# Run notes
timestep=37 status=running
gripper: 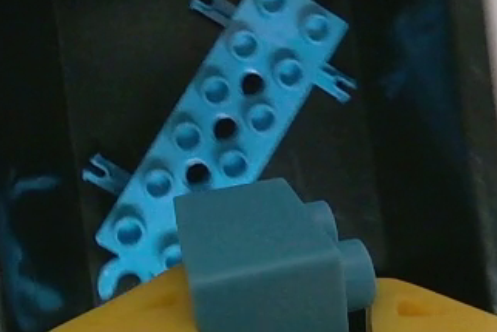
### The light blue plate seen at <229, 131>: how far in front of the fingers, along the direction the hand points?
Around 91 mm forward.

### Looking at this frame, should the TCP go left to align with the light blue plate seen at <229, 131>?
Yes

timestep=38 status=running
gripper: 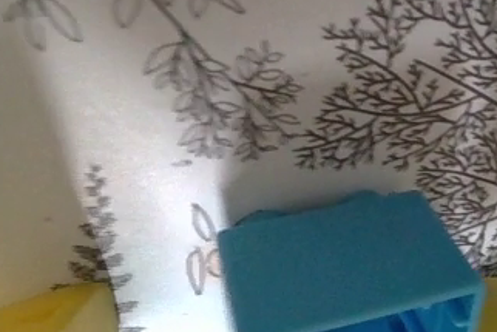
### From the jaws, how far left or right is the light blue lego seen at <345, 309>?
Roughly 6 mm to the right for the light blue lego seen at <345, 309>.

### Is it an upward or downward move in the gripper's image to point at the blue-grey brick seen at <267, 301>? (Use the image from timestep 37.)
That's a move up.

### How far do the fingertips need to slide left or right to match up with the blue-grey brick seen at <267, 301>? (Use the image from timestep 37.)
3 mm to the left, more or less.

